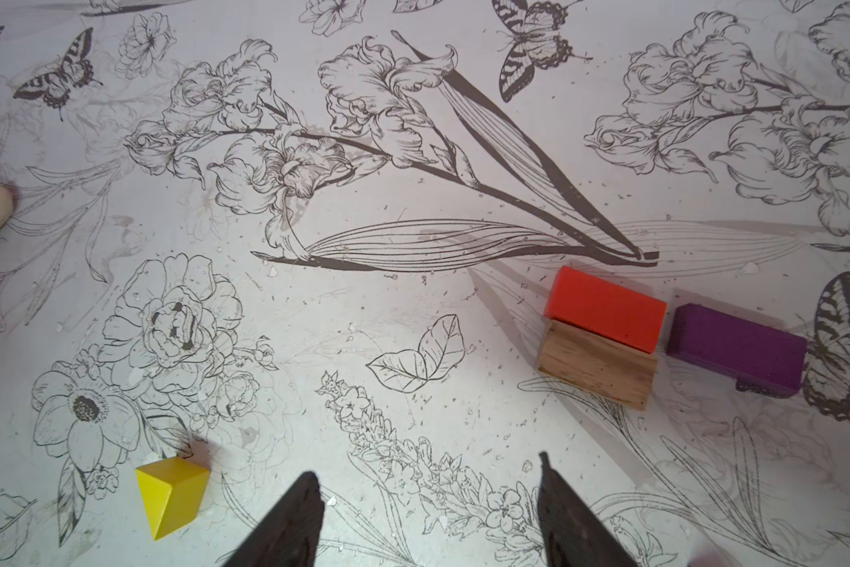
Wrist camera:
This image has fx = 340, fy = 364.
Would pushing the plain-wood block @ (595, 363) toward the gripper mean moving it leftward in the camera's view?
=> Yes
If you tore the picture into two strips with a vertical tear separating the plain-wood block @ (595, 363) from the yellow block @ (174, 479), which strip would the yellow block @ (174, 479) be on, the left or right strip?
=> Left
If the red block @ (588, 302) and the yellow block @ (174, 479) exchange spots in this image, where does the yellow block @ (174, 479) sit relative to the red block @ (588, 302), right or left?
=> Right
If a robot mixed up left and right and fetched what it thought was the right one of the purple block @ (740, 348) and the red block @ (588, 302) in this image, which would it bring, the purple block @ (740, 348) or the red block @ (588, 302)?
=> The red block
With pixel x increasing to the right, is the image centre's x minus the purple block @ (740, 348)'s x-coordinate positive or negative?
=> Negative
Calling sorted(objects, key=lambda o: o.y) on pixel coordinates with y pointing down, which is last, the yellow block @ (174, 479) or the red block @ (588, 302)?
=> The yellow block
